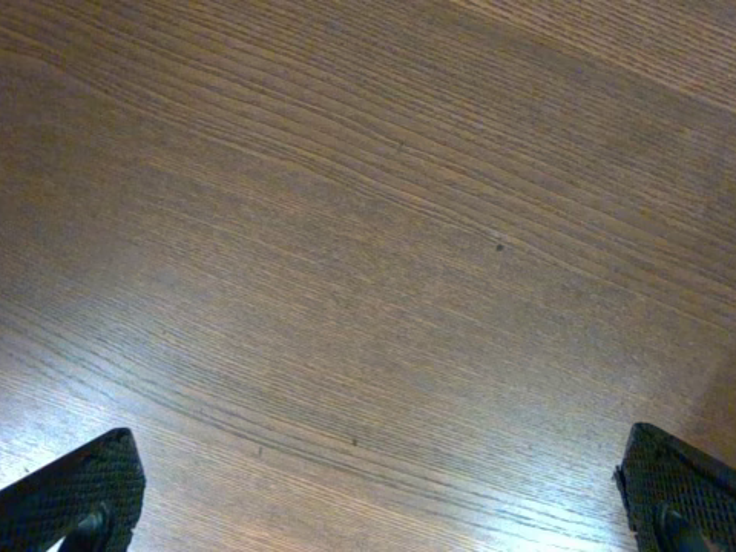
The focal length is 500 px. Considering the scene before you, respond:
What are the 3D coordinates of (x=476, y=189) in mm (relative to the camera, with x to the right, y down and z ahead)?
(57, -46, 262)

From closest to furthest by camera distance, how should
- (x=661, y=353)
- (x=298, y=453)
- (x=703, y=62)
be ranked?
(x=703, y=62) → (x=661, y=353) → (x=298, y=453)

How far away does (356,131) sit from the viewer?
26.1cm

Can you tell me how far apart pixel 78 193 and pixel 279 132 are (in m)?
0.119

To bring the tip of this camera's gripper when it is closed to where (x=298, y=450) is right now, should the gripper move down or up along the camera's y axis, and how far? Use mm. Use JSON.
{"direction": "down", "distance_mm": 71}

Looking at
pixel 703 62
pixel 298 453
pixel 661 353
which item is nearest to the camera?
pixel 703 62

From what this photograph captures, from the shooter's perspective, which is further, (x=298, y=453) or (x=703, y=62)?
(x=298, y=453)

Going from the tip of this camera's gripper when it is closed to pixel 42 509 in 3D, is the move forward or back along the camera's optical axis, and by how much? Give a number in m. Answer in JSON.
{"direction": "back", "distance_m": 0.025}

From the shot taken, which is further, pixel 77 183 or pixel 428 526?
pixel 428 526

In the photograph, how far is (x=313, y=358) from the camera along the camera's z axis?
0.948 feet

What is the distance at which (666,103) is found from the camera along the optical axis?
0.245 m

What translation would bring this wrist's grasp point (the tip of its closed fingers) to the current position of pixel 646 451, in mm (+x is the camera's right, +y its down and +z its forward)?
(46, -3, -10)

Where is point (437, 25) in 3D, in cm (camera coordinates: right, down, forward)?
(3.5, -12.6, 24.8)

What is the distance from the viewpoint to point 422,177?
263mm

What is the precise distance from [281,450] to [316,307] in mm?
93

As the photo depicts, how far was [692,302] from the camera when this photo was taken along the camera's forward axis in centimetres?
26.4

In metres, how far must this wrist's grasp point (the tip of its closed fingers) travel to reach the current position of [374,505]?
0.236

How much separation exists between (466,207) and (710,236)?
0.131 meters

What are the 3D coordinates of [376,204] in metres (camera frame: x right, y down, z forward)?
(0.005, -0.038, 0.268)

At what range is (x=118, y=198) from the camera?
28.0cm

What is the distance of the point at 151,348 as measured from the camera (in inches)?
11.67

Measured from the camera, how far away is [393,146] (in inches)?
10.29

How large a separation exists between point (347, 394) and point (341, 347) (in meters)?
0.029

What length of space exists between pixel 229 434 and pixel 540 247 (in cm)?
21.2

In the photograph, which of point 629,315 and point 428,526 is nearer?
point 629,315

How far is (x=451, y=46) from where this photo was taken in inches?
9.81

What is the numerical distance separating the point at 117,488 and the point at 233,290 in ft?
0.661
